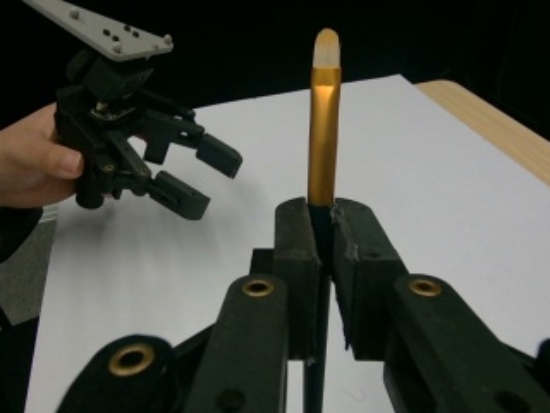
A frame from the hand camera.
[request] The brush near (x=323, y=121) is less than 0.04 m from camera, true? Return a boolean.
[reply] False
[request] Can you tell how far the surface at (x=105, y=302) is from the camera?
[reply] Approximately 0.305 m
